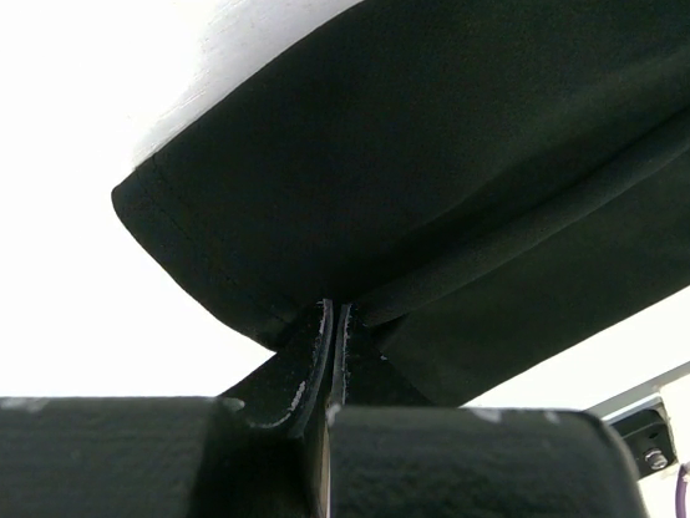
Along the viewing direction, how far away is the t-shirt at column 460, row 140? 149 mm.
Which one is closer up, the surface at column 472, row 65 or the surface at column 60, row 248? The surface at column 472, row 65.
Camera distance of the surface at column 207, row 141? 142 mm.
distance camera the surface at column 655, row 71 148 mm.
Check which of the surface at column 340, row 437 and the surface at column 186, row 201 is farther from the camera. The surface at column 186, row 201.
